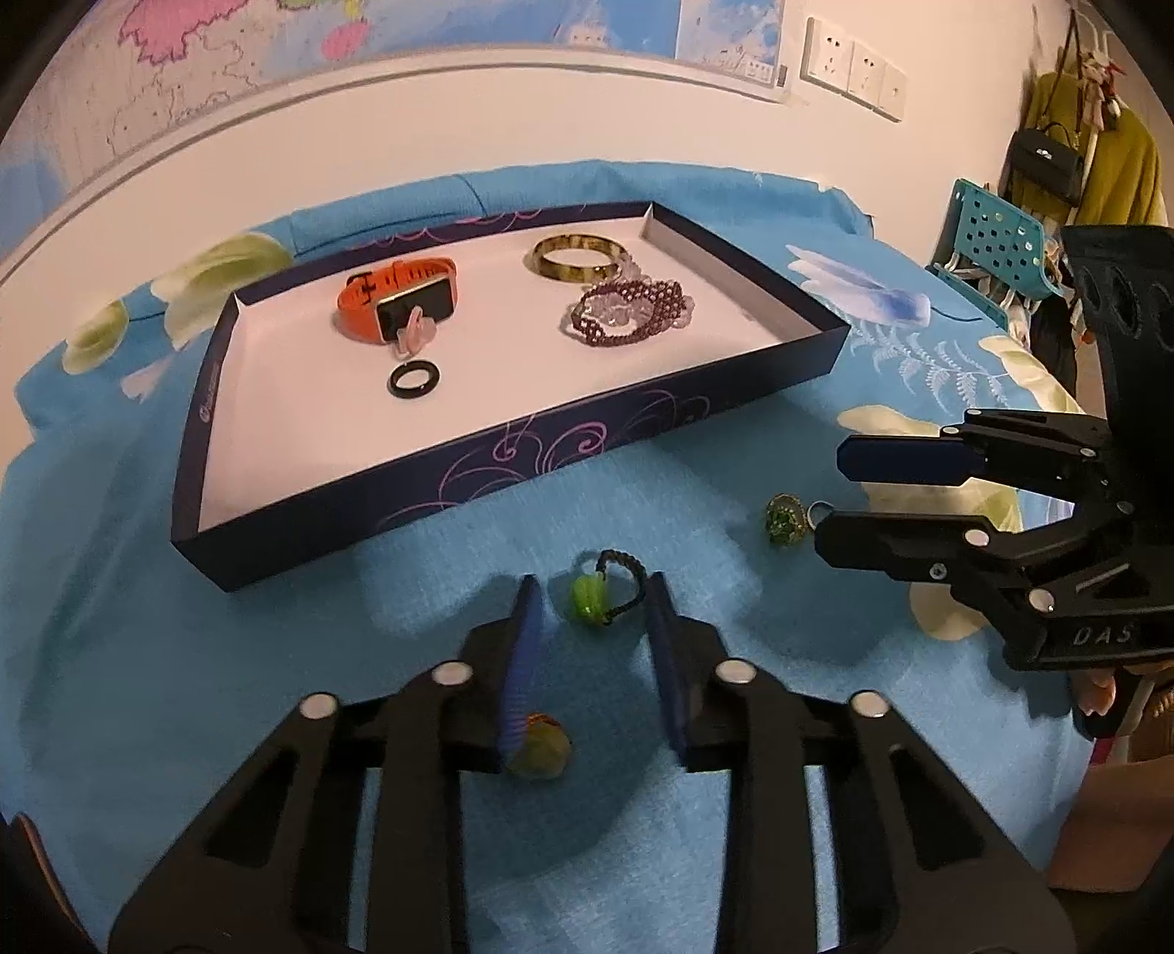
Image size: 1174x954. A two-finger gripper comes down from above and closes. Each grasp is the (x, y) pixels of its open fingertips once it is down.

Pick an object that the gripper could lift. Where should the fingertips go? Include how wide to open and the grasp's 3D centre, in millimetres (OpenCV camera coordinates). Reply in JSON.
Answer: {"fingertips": [[585, 282], [652, 360]], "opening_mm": 79, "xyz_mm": [12, -79, 219]}

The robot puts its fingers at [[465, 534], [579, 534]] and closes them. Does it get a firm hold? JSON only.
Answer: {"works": false, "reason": "misses"}

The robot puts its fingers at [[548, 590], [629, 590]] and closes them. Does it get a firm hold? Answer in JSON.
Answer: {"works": true}

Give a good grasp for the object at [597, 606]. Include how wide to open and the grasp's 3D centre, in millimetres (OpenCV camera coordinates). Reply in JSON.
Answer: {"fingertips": [[533, 599], [643, 600]], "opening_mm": 32, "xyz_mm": [0, 37, 127]}

